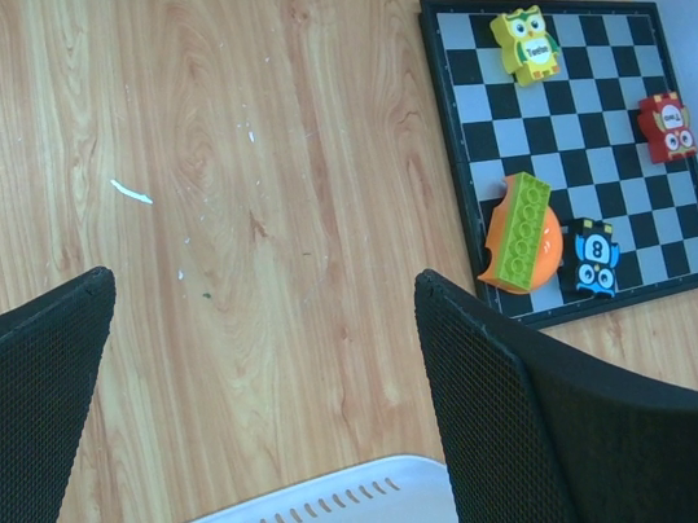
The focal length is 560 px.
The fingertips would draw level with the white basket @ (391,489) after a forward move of 3 cm.
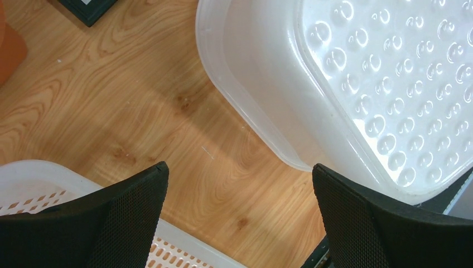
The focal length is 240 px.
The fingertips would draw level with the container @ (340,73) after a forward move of 5 cm.
